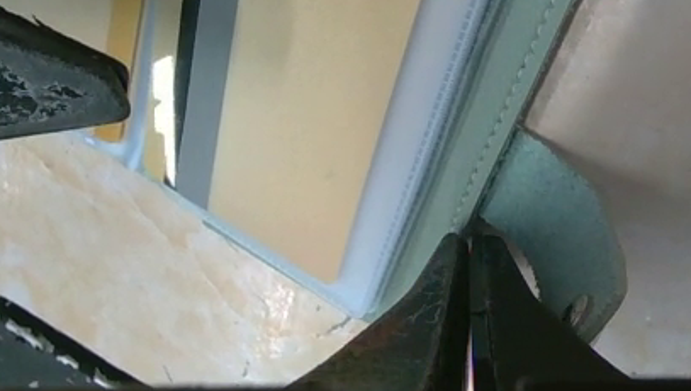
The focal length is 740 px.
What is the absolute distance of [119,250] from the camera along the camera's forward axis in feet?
0.719

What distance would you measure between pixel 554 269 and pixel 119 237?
128 millimetres

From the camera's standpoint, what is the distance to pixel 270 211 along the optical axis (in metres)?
0.166

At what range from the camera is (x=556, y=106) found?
12.8 cm

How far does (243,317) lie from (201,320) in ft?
0.055

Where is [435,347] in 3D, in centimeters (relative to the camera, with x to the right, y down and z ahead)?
(1.1, 1.8, 8.9)

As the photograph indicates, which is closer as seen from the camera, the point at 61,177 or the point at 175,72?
the point at 175,72

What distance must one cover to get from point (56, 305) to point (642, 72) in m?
0.197

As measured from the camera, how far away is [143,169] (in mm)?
184

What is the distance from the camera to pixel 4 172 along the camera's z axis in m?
0.231

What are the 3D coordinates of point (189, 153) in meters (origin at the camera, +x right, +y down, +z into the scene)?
(-0.033, -0.009, 0.171)

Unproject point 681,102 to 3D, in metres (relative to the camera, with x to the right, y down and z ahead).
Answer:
(0.056, -0.015, 0.115)

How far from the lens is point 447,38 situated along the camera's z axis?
0.123m

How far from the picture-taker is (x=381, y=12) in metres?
0.127

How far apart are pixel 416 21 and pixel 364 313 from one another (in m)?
0.069

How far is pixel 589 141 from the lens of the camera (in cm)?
12.7

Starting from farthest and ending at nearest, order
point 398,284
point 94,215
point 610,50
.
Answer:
point 94,215
point 398,284
point 610,50

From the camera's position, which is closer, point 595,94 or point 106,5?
point 595,94

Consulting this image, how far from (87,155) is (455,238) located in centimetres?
11.2

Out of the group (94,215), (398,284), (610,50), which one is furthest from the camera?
(94,215)

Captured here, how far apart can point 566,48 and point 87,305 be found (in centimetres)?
17.3

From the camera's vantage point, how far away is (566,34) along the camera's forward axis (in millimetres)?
121

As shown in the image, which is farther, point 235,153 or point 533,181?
point 235,153
